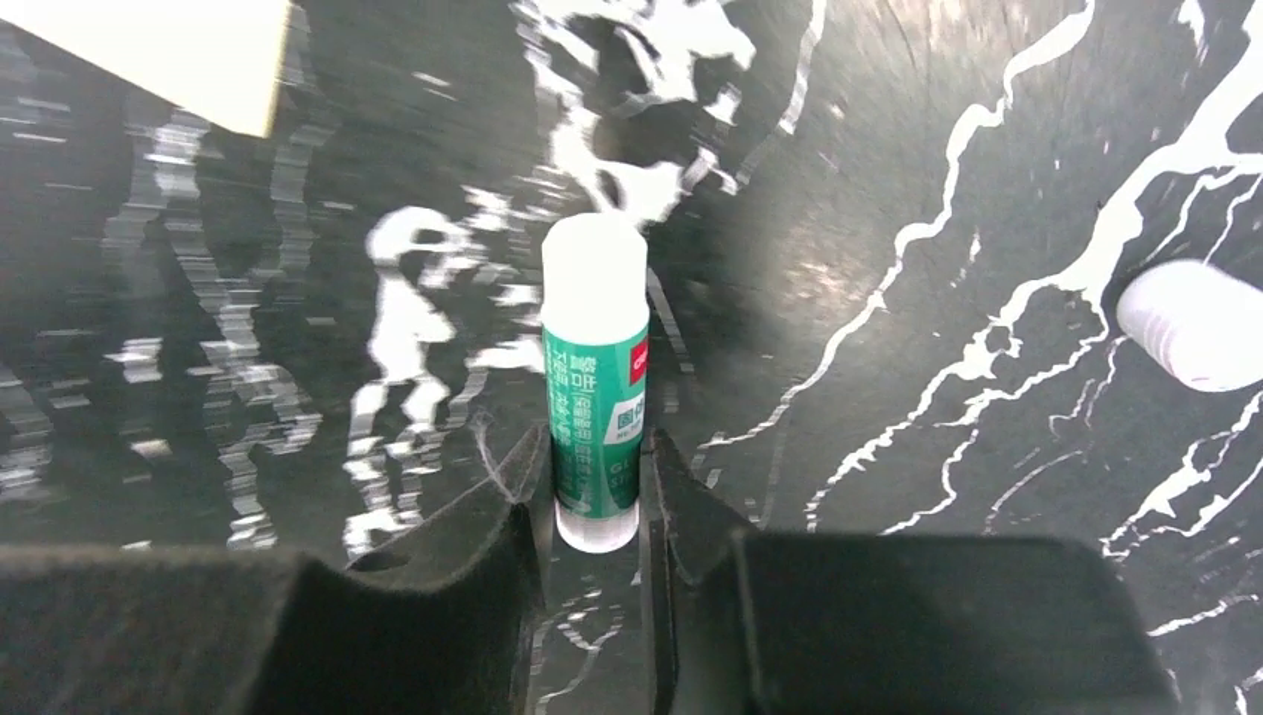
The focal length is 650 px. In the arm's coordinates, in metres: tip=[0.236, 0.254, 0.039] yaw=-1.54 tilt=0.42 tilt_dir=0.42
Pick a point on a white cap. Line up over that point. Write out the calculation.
White cap: at (1190, 312)
Spot straight below the gripper: (598, 440)
Gap right in the image ≈ 0.117 m
Gap up in the image ≈ 0.035 m
Image right, in the arm's axes = (cos(yaw), sin(yaw)) = (cos(-1.54), sin(-1.54)) = (0.031, -1.000)
Image up, in the arm's axes = (-sin(yaw), cos(yaw)) = (1.000, 0.031)
Move = gap right × image right + gap up × image up = 0.117 × (0.031, -1.000) + 0.035 × (1.000, 0.031) = (0.039, -0.116) m
New position = tip + move = (0.236, 0.254) + (0.039, -0.116) = (0.275, 0.138) m
Length of the move = √(0.039² + (-0.116)²) = 0.122 m
Lined up already (within 0.02 m)? 0.122 ≥ 0.02, so no
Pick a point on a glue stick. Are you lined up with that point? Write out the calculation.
Glue stick: at (593, 313)
Spot straight below the gripper: (598, 440)
Gap right in the image ≈ 0.005 m
Gap up in the image ≈ 0.043 m
Image right, in the arm's axes = (cos(yaw), sin(yaw)) = (cos(-1.54), sin(-1.54)) = (0.031, -1.000)
Image up, in the arm's axes = (-sin(yaw), cos(yaw)) = (1.000, 0.031)
Move = gap right × image right + gap up × image up = 0.005 × (0.031, -1.000) + 0.043 × (1.000, 0.031) = (0.043, -0.004) m
New position = tip + move = (0.236, 0.254) + (0.043, -0.004) = (0.279, 0.250) m
Length of the move = √(0.043² + (-0.004)²) = 0.043 m
Lined up (within 0.02 m)? 0.043 ≥ 0.02, so no
